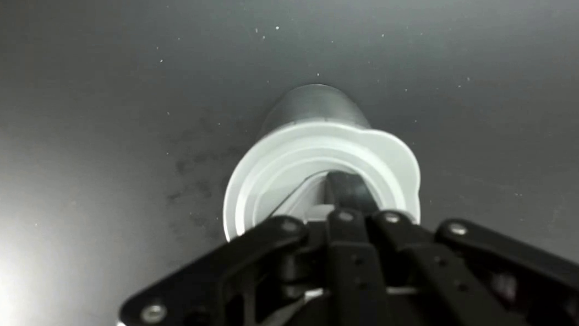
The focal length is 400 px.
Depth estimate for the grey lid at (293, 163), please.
17.1cm
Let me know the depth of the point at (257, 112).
40.9cm
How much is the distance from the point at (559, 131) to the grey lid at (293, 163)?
34.7cm
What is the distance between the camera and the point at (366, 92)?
40.0cm
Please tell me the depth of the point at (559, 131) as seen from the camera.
40.1cm
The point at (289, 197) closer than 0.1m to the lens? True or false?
false
